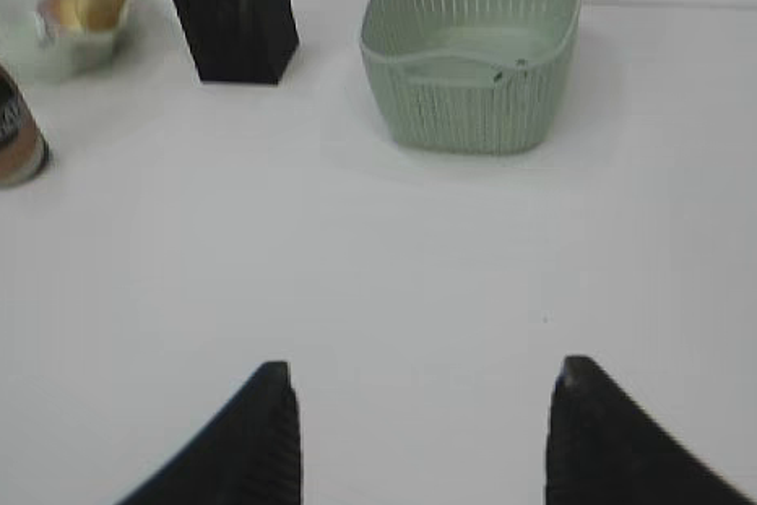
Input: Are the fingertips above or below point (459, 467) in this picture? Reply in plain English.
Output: In the picture, the fingertips are above point (459, 467).
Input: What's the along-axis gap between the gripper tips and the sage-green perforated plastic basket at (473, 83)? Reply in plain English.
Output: Roughly 17 inches ahead of the tips.
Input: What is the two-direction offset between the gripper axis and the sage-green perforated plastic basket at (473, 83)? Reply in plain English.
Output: It's 2 inches to the right and 3 inches down in the gripper's frame.
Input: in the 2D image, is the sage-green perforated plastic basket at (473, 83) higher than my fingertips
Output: Yes.
